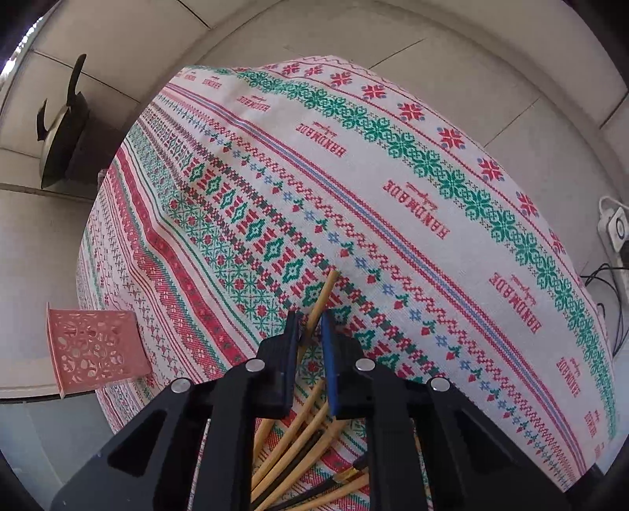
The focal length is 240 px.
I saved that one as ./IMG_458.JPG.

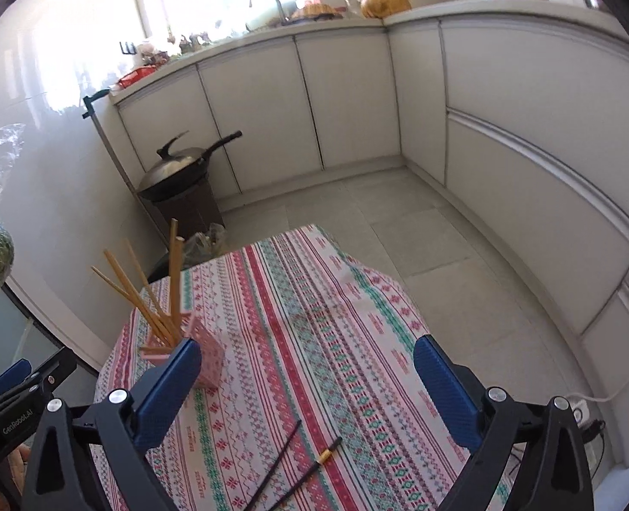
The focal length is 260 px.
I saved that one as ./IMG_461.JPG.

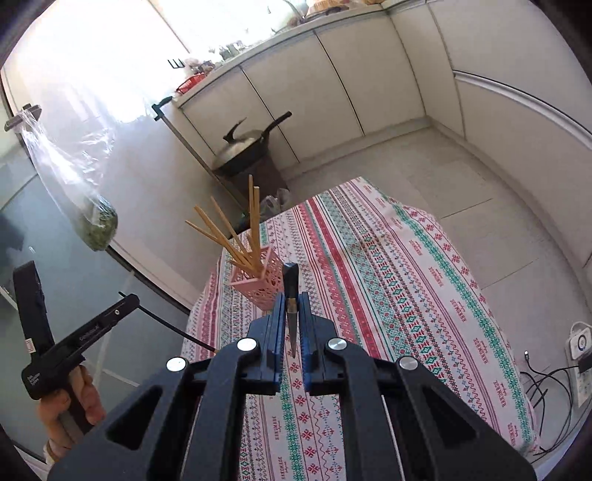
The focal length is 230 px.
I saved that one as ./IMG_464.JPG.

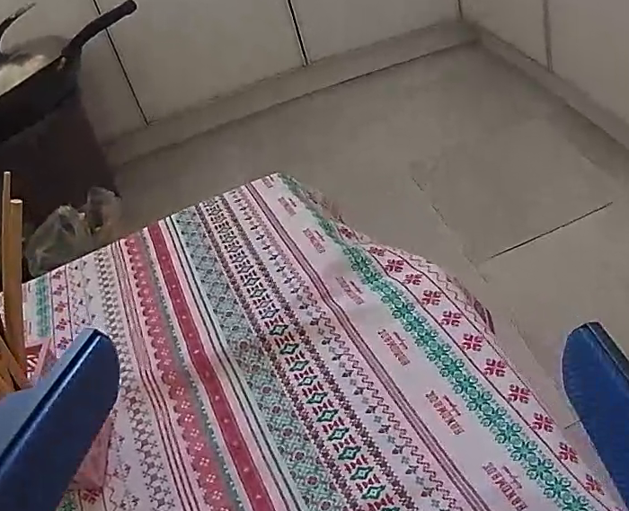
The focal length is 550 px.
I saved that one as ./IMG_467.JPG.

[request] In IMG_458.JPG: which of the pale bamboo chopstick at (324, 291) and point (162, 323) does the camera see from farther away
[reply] point (162, 323)
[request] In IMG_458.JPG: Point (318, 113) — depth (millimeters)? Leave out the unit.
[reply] 138
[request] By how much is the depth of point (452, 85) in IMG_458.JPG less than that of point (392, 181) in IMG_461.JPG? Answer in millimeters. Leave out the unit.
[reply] 876
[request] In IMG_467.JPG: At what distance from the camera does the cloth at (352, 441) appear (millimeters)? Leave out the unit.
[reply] 367
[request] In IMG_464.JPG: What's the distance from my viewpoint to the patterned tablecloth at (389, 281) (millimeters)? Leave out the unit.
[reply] 350
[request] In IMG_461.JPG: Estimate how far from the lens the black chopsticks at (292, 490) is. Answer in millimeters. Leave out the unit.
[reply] 214
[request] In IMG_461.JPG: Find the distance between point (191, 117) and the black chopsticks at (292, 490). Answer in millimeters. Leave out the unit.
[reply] 1217
